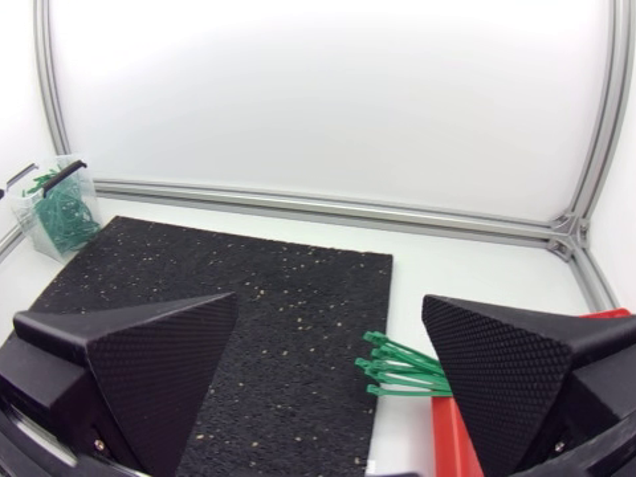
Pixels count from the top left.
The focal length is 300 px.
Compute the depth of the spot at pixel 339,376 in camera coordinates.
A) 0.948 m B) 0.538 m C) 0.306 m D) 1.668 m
C) 0.306 m
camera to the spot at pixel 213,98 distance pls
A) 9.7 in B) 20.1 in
B) 20.1 in
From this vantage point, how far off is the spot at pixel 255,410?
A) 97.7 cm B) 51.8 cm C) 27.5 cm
C) 27.5 cm
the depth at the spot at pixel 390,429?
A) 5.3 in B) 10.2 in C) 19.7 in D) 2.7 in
B) 10.2 in
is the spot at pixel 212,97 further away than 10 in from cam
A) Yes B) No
A) Yes
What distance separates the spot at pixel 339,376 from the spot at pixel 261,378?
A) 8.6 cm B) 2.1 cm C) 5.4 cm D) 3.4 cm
A) 8.6 cm
